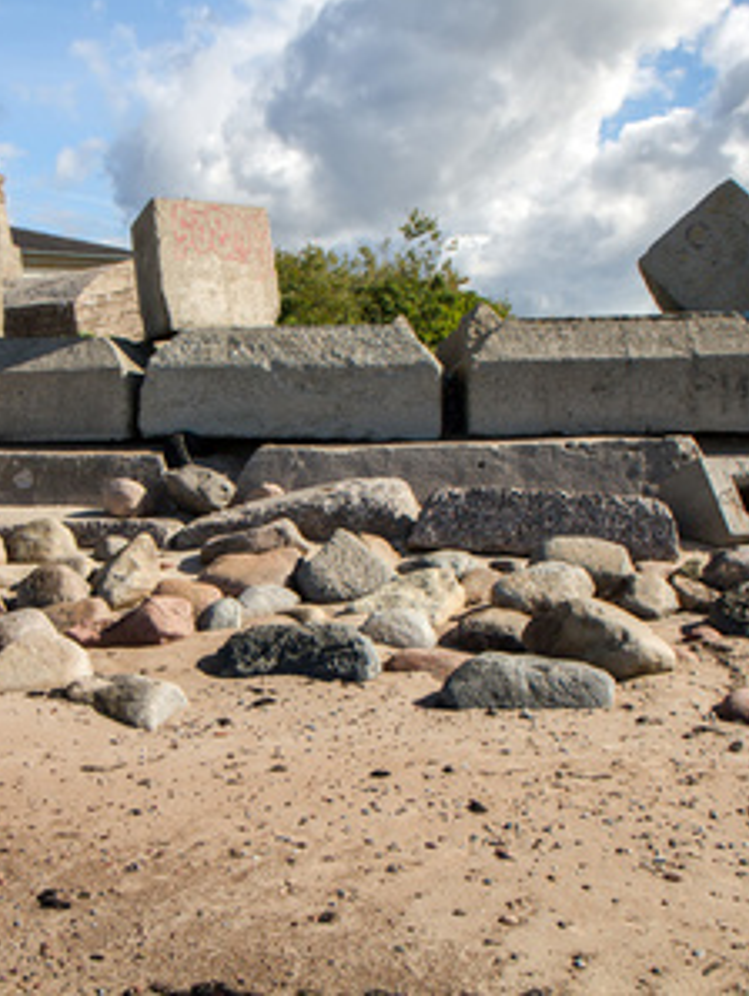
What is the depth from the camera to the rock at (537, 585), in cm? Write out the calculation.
Edges: (490, 601), (590, 574)
Physical size across the view ≈ 36.0 cm
Size in pixels = √((590 - 490)² + (601 - 574)²) = 104 px
Focal length ≈ 1120 px
Distance = focal length · physical size / size in pixels = 1120 · 36.0 / 104 = 387.7 cm
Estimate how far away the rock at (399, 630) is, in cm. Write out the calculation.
Edges: (361, 629), (435, 629)
Physical size across the view ≈ 23.3 cm
Size in pixels = 435 - 361 = 74 px
Distance = focal length · physical size / size in pixels = 1120 · 23.3 / 74 = 352.6 cm
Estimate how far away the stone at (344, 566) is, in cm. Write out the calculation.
Edges: (304, 599), (371, 543)
Physical size across the view ≈ 32.3 cm
Size in pixels = √((371 - 304)² + (599 - 543)²) = 87 px
Distance = focal length · physical size / size in pixels = 1120 · 32.3 / 87 = 415.8 cm
